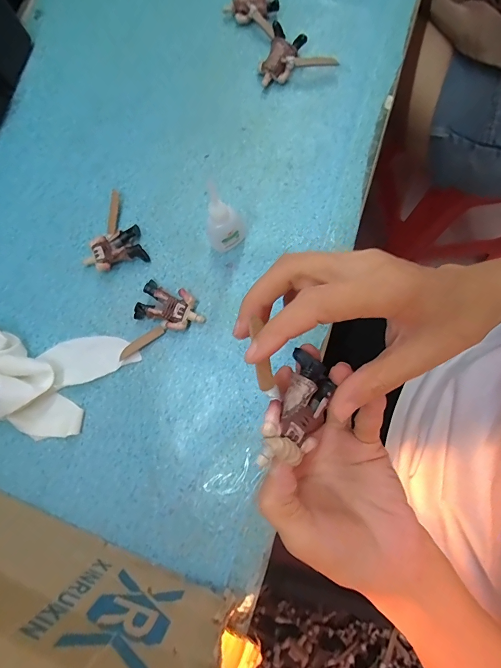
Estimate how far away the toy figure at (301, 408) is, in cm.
18.5
